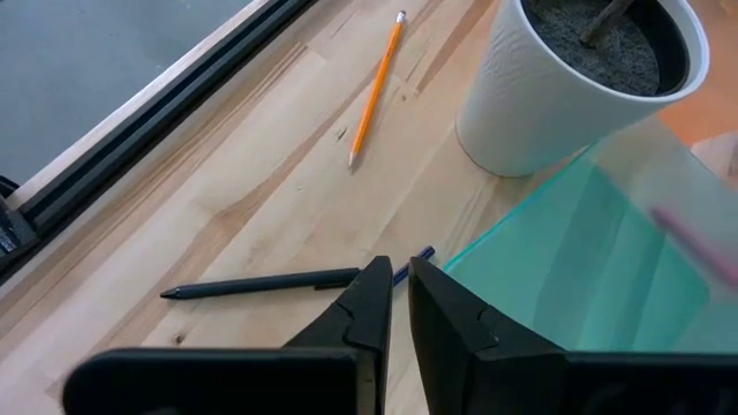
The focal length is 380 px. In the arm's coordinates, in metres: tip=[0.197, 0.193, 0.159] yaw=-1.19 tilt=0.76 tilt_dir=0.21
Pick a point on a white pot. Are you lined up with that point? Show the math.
White pot: at (539, 111)
Spot straight below the gripper: (347, 328)
Gap right in the picture: about 0.111 m
Gap up in the picture: about 0.128 m
Picture right, in the arm's axes = (cos(yaw), sin(yaw)) = (cos(-1.19), sin(-1.19)) = (0.372, -0.928)
Picture up, in the arm's axes = (-sin(yaw), cos(yaw)) = (0.928, 0.372)
Move = gap right * picture right + gap up * picture up = 0.111 * (0.372, -0.928) + 0.128 * (0.928, 0.372) = (0.160, -0.055) m
Target = tip + move = (0.197, 0.193) + (0.160, -0.055) = (0.357, 0.138) m
Length of the move = sqrt(0.160^2 + (-0.055)^2) = 0.169 m
Lined up (within 0.02 m)? 0.169 >= 0.02, so no
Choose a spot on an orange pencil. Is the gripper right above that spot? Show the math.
Orange pencil: at (388, 53)
Spot straight below the gripper: (347, 328)
Gap right in the picture: about 0.030 m
Gap up in the picture: about 0.248 m
Picture right, in the arm's axes = (cos(yaw), sin(yaw)) = (cos(-1.19), sin(-1.19)) = (0.372, -0.928)
Picture up, in the arm's axes = (-sin(yaw), cos(yaw)) = (0.928, 0.372)
Move = gap right * picture right + gap up * picture up = 0.030 * (0.372, -0.928) + 0.248 * (0.928, 0.372) = (0.241, 0.064) m
Target = tip + move = (0.197, 0.193) + (0.241, 0.064) = (0.438, 0.257) m
Length of the move = sqrt(0.241^2 + 0.064^2) = 0.249 m
Lined up (within 0.02 m)? 0.249 >= 0.02, so no
